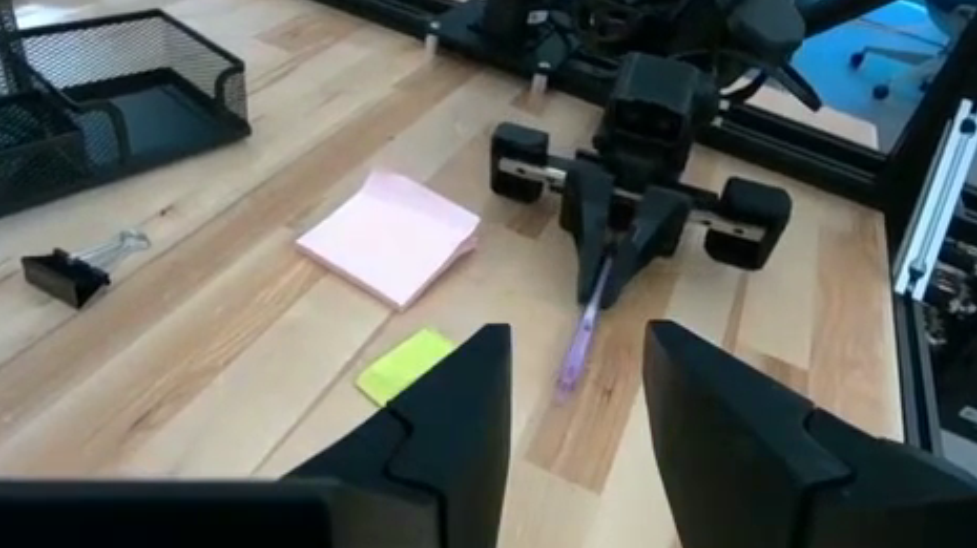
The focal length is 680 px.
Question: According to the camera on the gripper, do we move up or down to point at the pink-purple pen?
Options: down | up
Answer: down

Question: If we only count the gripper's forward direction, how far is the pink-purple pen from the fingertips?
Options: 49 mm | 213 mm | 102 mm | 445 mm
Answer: 213 mm

